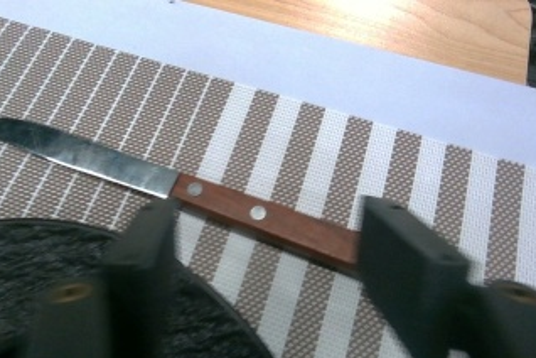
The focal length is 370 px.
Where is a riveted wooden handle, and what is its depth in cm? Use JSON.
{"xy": [307, 235], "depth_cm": 14.0}
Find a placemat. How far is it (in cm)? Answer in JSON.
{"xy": [304, 156], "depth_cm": 16.3}
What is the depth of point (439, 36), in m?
0.195
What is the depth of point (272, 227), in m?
0.142
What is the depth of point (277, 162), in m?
0.162
